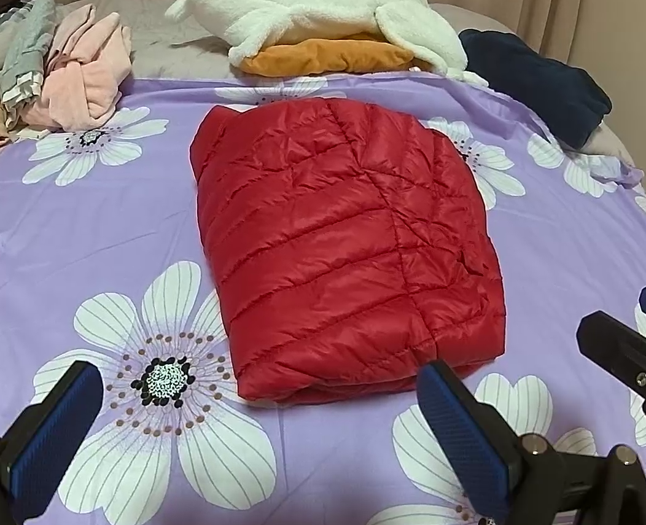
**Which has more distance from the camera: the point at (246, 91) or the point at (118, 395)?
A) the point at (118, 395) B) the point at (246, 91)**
B

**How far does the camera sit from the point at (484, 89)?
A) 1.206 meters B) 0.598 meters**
B

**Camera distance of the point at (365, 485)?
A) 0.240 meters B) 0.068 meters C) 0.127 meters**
A

